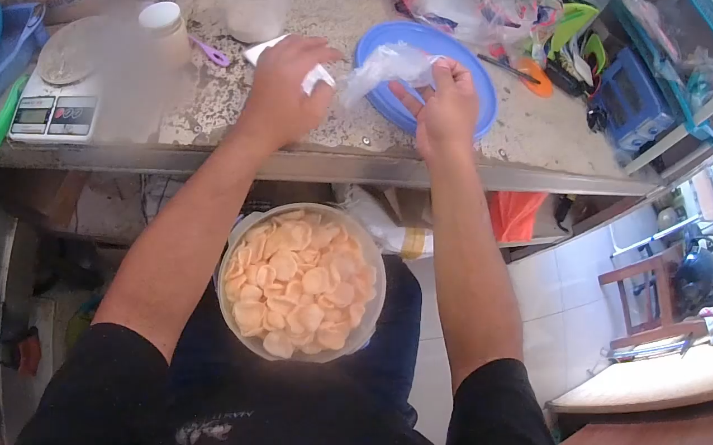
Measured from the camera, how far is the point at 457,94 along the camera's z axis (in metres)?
0.34

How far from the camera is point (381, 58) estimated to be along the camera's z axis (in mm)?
339

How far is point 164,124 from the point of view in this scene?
1.164ft

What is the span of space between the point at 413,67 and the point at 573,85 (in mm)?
535

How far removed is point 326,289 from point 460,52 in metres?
0.44

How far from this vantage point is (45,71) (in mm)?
291

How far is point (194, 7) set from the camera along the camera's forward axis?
424 mm

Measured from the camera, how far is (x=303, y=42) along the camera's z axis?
349mm

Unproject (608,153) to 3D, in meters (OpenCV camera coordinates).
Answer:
(0.555, -0.124, 0.595)

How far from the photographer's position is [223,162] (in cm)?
32.1

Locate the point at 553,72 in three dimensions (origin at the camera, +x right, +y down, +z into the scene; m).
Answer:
(0.441, -0.300, 0.610)

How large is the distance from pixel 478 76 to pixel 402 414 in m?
0.58

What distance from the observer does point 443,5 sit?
532 mm

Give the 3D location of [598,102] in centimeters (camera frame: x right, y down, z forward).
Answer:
(59.0, -25.5, 63.8)

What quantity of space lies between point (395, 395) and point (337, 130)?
44.7cm

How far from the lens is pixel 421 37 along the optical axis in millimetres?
502

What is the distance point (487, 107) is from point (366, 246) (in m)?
0.29
